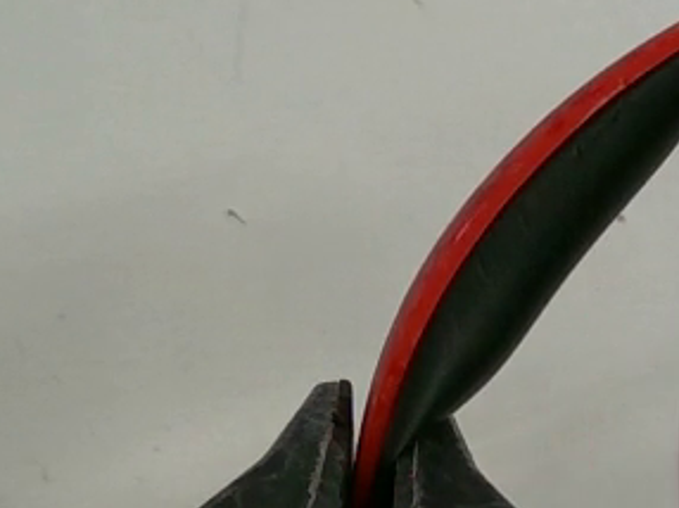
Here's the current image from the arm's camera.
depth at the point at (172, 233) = 0.42 m
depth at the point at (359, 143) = 0.47 m
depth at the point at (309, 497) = 0.10 m
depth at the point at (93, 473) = 0.37 m
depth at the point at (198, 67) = 0.46 m
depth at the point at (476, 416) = 0.42 m
